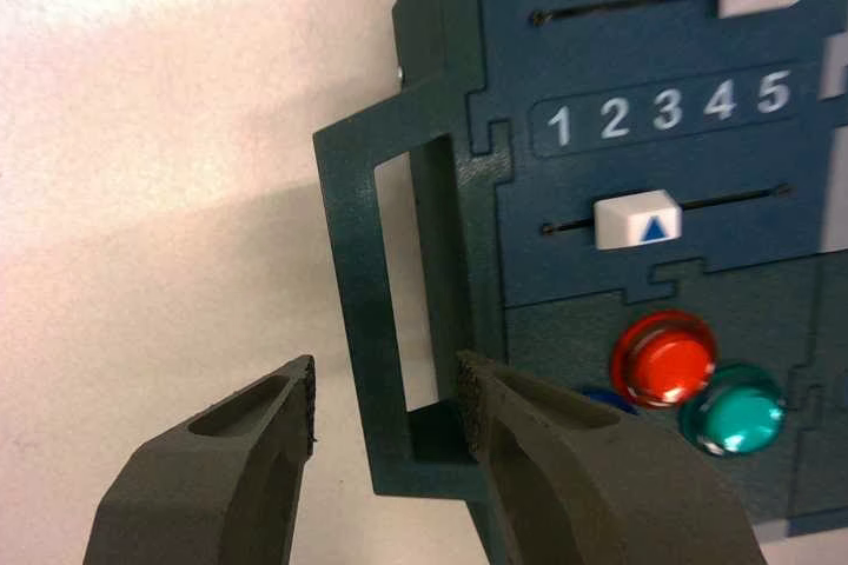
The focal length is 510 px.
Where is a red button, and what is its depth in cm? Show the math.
Position in the image: (664, 350)
Edges: (613, 359), (715, 359)
Size in pixels = 715 − 613 = 102 px
Physical size ≈ 3.0 cm
Distance from the camera = focal length × physical size / size in pixels = 510 × 3.0 / 102 = 15.0 cm
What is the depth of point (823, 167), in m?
0.149
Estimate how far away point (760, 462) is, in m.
0.178
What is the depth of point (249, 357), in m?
0.247
